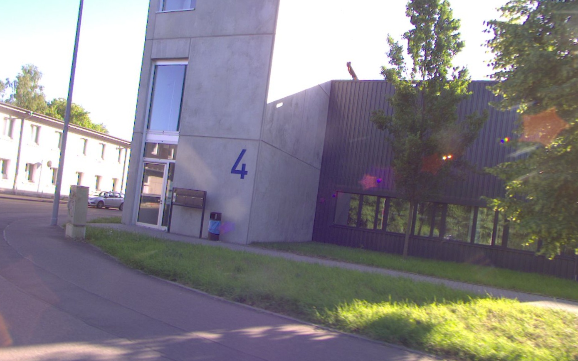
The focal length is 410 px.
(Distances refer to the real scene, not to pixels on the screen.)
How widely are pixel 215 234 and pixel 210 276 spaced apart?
6566mm

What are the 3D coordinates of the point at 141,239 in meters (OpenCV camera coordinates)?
(-4.30, 1.66, 11.72)

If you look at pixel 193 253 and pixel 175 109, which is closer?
pixel 193 253

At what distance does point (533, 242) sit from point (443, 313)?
2.39m

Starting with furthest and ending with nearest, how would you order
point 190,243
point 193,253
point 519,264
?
point 519,264
point 190,243
point 193,253

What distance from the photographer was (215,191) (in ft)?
47.1

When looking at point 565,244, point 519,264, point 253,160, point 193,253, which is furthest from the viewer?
point 519,264

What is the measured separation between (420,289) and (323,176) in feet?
41.2

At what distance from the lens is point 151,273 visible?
7324 millimetres

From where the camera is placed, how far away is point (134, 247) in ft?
31.7

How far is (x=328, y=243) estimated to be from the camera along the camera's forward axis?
19.8 m

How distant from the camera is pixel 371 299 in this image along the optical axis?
6693mm

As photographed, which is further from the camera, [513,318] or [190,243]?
[190,243]

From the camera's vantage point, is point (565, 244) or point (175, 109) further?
point (175, 109)

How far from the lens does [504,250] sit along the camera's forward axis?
17.1 m

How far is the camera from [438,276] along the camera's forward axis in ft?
37.1

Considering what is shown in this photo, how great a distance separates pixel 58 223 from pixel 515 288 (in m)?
16.2

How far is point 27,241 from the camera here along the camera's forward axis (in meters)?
9.81

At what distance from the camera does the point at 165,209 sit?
18010 millimetres

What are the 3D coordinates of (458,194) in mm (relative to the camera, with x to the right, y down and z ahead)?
(7358, 621, 18050)

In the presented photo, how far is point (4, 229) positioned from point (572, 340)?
543 inches

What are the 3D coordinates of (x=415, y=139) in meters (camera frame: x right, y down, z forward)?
(4.37, -1.35, 14.47)

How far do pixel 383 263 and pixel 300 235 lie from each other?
261 inches
